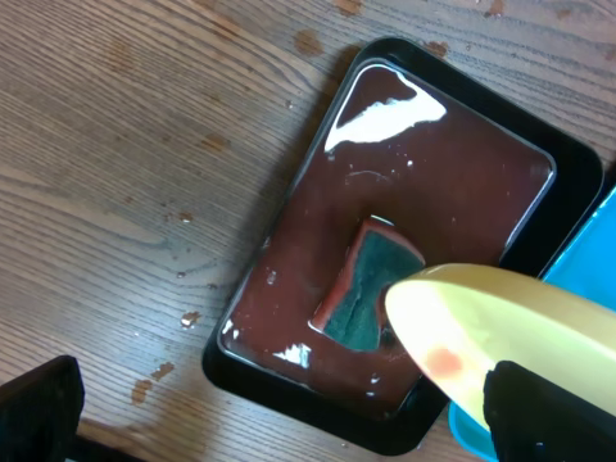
1. Suppose the sponge was the goal and the gripper had been traveling to the left as the camera sees it. Has it overshot or stopped short?
Overshot
2. If the gripper was sweeping rightward in the camera view to line up with the sponge and stopped now, which describes its error, overshot or stopped short?
Stopped short
